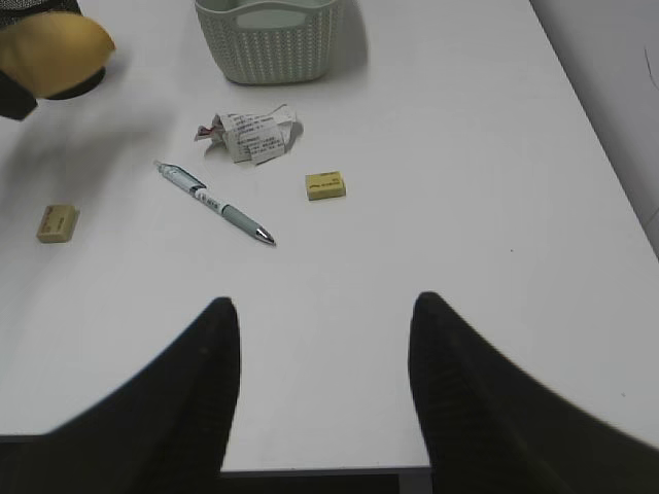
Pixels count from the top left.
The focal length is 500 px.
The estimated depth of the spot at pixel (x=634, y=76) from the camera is 0.470 m.
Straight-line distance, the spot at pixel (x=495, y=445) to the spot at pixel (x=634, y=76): 0.506 m.
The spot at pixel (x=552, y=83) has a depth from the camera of 0.532 m.
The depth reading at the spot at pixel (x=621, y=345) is 0.355 m.
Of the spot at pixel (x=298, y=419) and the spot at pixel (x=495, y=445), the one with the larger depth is the spot at pixel (x=298, y=419).
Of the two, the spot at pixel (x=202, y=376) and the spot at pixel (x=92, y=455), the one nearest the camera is the spot at pixel (x=92, y=455).
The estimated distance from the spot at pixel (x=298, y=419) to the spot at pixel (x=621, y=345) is 0.229 m.
